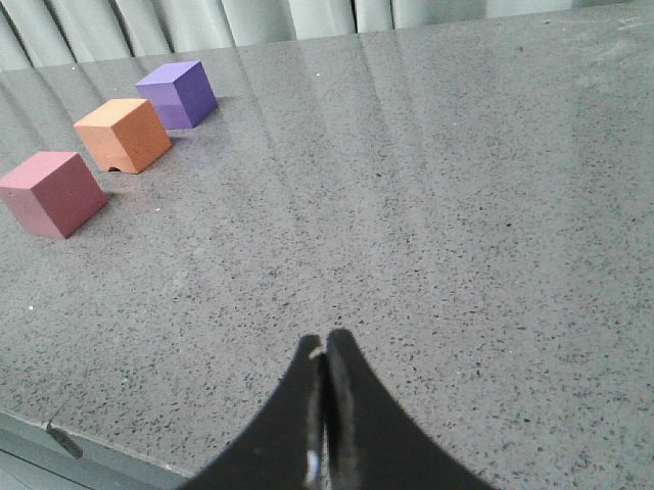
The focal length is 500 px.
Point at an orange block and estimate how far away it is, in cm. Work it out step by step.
Pixel: (124, 135)
Edge pixels: (93, 156), (157, 115)
Size in the image = √((157 − 93)² + (156 − 115)²) = 76 px
Physical size ≈ 8.1 cm
Distance from the camera = focal length × physical size / size in the image = 500 × 8.1 / 76 = 53.3 cm
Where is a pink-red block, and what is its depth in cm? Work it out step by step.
Pixel: (51, 193)
Edge pixels: (28, 160), (76, 228)
Size in the image = √((76 − 28)² + (228 − 160)²) = 83 px
Physical size ≈ 7.7 cm
Distance from the camera = focal length × physical size / size in the image = 500 × 7.7 / 83 = 46.4 cm
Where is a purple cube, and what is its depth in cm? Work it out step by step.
Pixel: (178, 89)
Edge pixels: (161, 66), (200, 120)
Size in the image = √((200 − 161)² + (120 − 66)²) = 67 px
Physical size ≈ 7.7 cm
Distance from the camera = focal length × physical size / size in the image = 500 × 7.7 / 67 = 57.5 cm
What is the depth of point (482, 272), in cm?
31.7
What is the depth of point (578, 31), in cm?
55.5
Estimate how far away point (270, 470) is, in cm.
6.4
